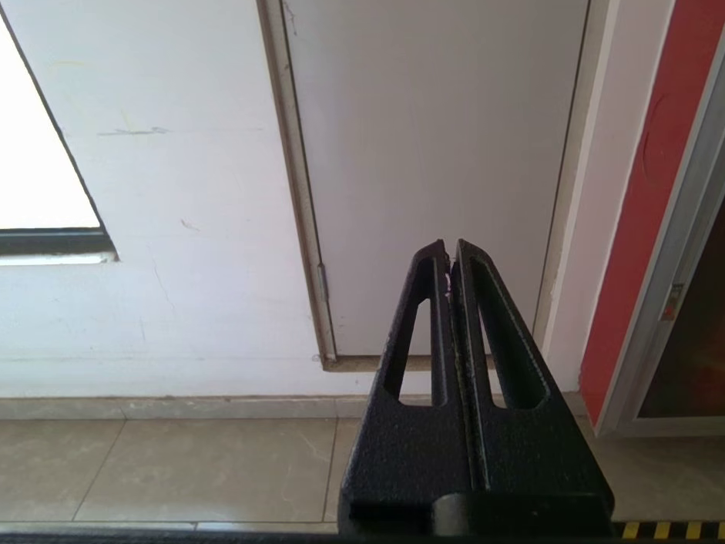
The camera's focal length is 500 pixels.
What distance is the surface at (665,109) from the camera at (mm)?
About 769 mm.
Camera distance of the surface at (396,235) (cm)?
About 106.9 cm.
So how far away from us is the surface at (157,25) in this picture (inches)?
About 32.8 in.
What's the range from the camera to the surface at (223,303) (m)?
About 1.185 m.
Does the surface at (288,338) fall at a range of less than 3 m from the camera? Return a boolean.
True
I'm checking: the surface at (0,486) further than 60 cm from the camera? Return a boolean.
True
